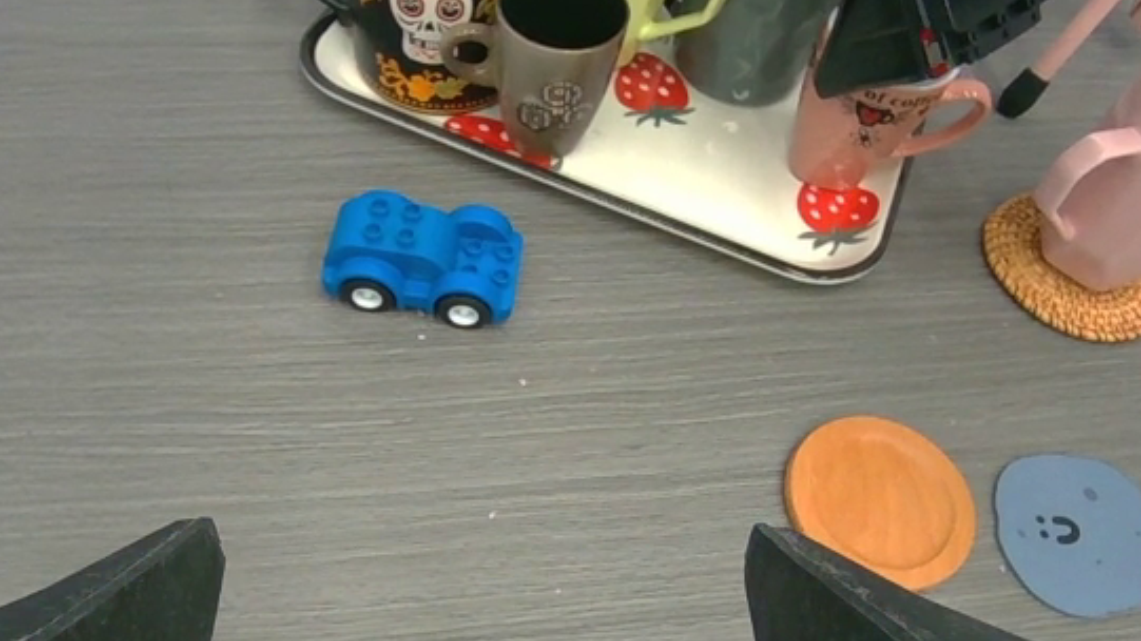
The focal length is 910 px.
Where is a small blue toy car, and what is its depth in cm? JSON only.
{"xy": [414, 258], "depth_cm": 43.7}
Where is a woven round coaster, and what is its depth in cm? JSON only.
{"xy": [1114, 315], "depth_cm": 49.4}
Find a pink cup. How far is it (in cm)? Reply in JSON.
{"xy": [1133, 173], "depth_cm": 42.7}
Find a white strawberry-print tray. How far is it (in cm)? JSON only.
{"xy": [673, 161], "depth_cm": 52.7}
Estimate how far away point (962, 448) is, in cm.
45.1
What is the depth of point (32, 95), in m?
0.515
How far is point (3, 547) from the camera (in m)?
0.387
